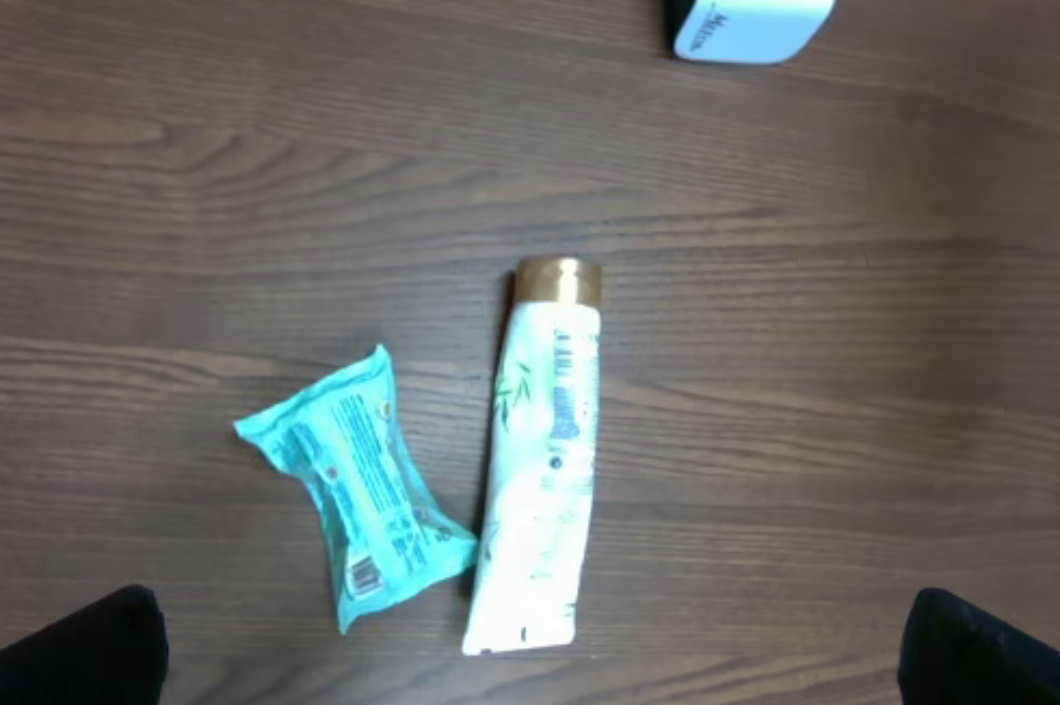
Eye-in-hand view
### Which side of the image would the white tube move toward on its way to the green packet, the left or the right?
left

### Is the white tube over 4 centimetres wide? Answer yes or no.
yes

